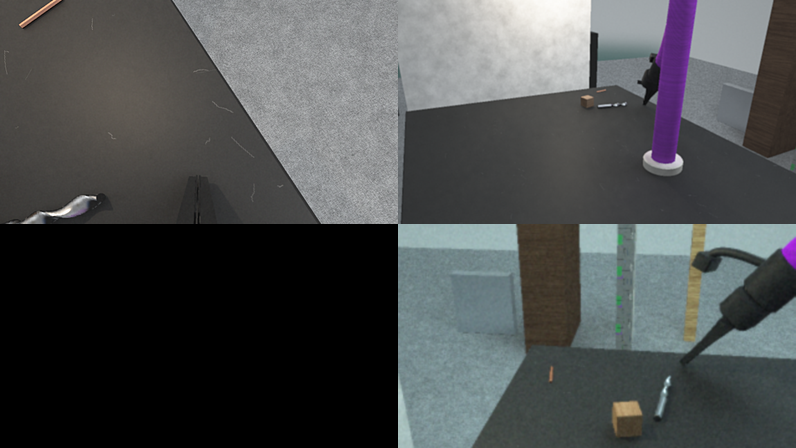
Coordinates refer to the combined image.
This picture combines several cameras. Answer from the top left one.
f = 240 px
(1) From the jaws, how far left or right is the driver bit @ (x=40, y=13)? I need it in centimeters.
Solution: left 14.7
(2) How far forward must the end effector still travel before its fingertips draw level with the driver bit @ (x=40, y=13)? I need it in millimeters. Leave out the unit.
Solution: 110
